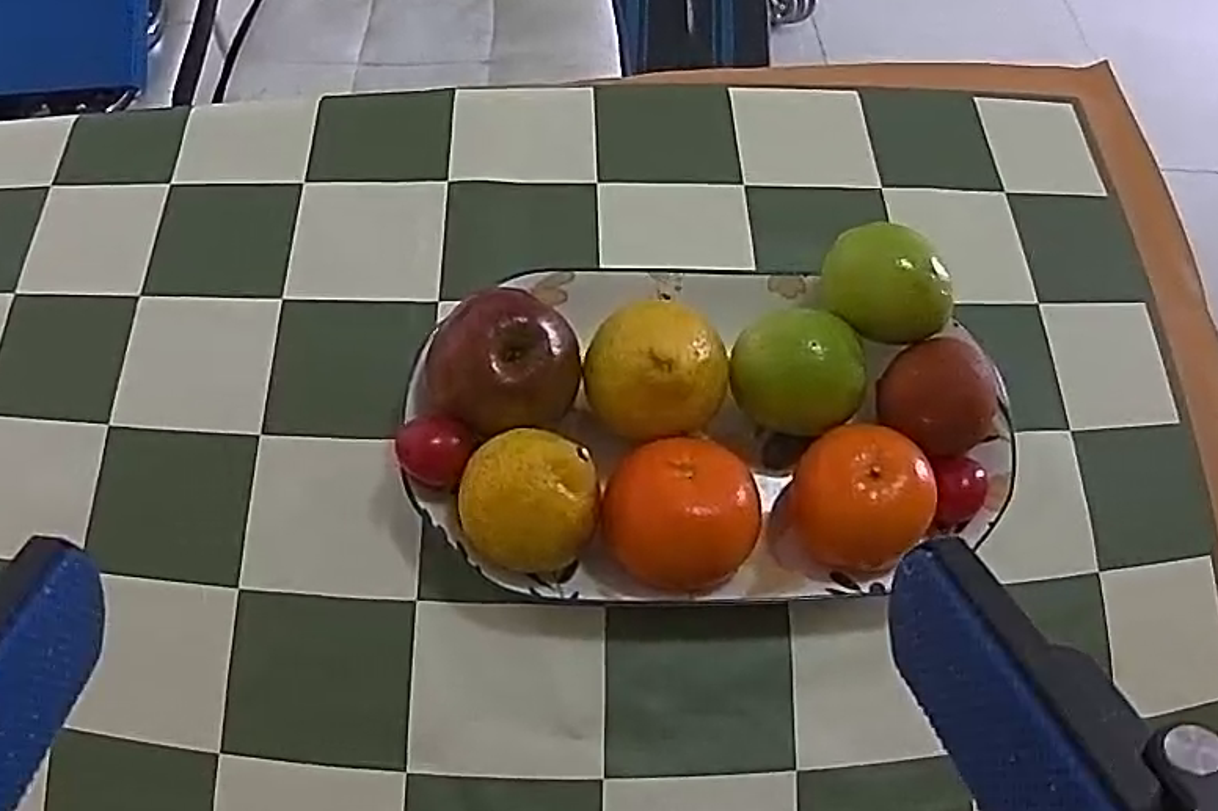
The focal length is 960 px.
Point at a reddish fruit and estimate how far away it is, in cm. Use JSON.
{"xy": [433, 446], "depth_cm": 38.2}
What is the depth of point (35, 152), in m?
0.548
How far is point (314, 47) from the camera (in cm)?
101.5
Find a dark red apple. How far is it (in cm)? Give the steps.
Pixel: (503, 361)
Opposite edges: (435, 332), (575, 397)
Apparent size = √((575 − 435)² + (397 − 332)²) = 154 px
Actual size ≈ 6.2 cm
Distance = focal length × actual size ÷ apparent size = 960 × 6.2 ÷ 154 = 38.6 cm
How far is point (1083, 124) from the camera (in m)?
0.525
